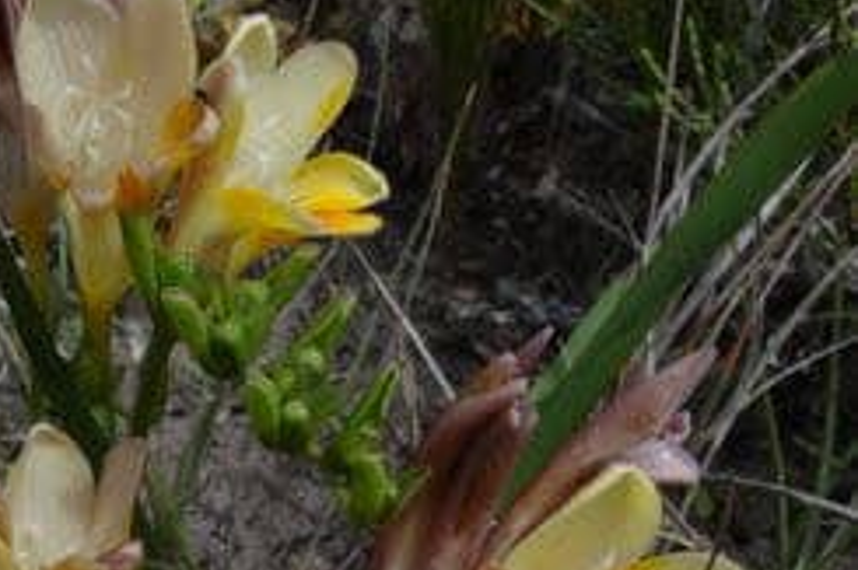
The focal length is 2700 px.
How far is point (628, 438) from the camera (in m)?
0.324
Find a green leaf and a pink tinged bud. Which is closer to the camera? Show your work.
Green leaf: at (22, 309), depth ≈ 35.7 cm
Pink tinged bud: at (618, 438), depth ≈ 32.5 cm
Compare the depths: 32.5 < 35.7
Closer: pink tinged bud
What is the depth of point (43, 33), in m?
0.340
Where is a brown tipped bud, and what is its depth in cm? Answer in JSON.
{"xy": [446, 515], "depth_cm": 32.2}
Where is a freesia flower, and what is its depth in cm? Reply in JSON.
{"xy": [106, 106], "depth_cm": 34.2}
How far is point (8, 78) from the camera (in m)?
0.346
